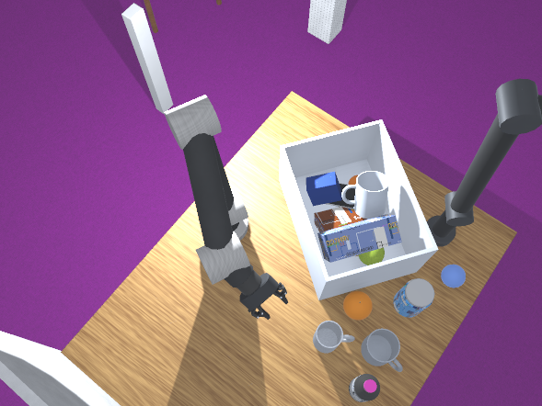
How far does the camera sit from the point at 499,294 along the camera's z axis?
2214 mm

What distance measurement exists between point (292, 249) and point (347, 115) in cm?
120.0

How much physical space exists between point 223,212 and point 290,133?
0.566 m

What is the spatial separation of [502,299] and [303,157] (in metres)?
1.245

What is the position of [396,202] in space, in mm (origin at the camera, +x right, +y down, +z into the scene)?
(362, -1, 1505)

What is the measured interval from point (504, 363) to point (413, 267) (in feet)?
3.203

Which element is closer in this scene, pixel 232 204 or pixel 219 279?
pixel 219 279

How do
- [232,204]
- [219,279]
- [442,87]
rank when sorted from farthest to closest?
[442,87] > [232,204] > [219,279]

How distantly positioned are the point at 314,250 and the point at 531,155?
5.354 feet

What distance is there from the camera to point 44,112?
8.426 ft

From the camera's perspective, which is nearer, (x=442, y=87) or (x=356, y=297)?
(x=356, y=297)

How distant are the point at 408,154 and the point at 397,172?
3.608 feet

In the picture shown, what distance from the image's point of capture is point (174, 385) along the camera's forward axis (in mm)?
1402

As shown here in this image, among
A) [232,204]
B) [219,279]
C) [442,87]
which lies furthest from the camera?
[442,87]

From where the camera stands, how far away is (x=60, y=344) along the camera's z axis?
2134mm

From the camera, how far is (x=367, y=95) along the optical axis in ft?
8.539

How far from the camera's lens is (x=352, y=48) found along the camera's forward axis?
2717 millimetres

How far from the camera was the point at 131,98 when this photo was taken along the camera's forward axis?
2.599 m

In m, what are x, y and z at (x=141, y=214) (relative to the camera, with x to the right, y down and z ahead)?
(-0.589, 0.052, 2.358)

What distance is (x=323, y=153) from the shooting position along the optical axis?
153.9 cm

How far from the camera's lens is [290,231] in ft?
5.157

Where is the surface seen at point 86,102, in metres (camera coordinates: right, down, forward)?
(-0.918, -0.502, 2.591)
